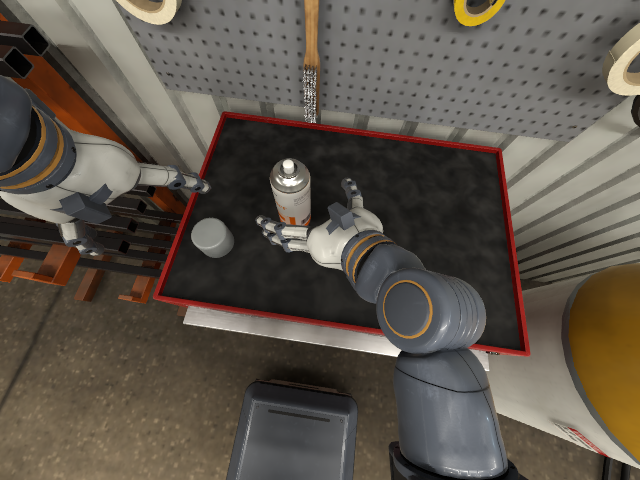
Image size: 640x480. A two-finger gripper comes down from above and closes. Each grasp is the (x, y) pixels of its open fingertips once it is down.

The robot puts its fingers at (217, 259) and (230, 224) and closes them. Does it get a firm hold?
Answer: Yes

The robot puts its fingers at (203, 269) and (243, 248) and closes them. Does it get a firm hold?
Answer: No

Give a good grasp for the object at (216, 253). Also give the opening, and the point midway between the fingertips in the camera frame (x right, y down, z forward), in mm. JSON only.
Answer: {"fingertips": [[197, 254], [232, 225]], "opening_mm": 84, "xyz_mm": [-203, 0, 497]}

